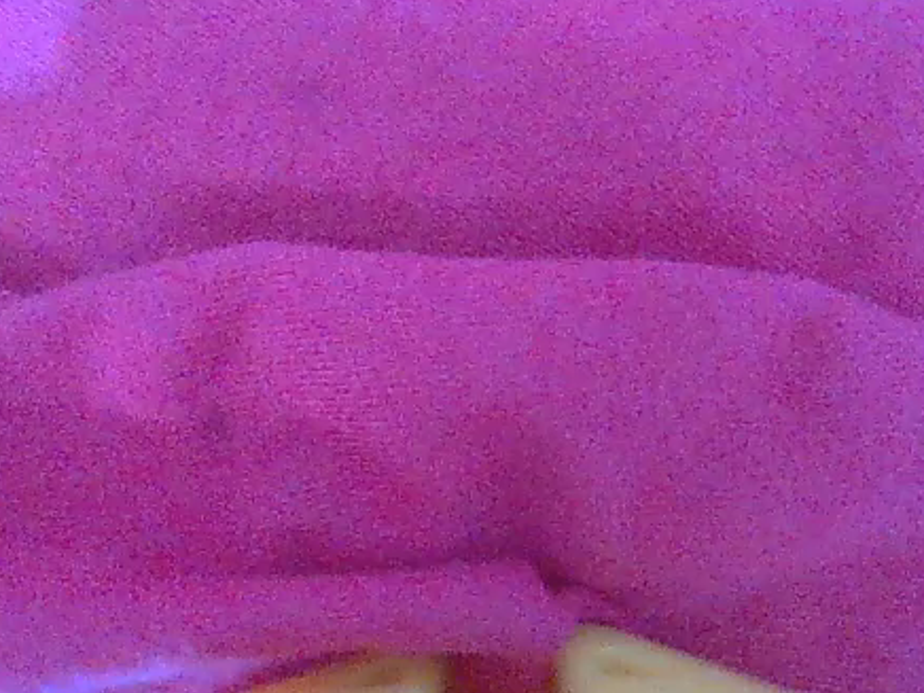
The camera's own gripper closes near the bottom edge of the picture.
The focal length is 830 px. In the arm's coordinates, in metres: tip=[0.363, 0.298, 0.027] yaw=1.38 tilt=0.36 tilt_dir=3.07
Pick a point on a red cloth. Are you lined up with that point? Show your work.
Red cloth: pixel (469, 253)
Spot straight below the gripper: (501, 668)
Error right in the picture ≈ -0.002 m
Error up in the picture ≈ 0.046 m
Picture right, in the arm's axes = (cos(yaw), sin(yaw)) = (cos(1.38), sin(1.38)) = (0.190, 0.982)
Picture up, in the arm's axes = (-sin(yaw), cos(yaw)) = (-0.982, 0.190)
Move = error right × picture right + error up × picture up = -0.002 × (0.190, 0.982) + 0.046 × (-0.982, 0.190) = (-0.046, 0.007) m
New position = tip + move = (0.363, 0.298) + (-0.046, 0.007) = (0.317, 0.305) m
Distance to move = √((-0.046)² + 0.007²) = 0.047 m
Lined up (within 0.02 m)? 0.047 ≥ 0.02, so no
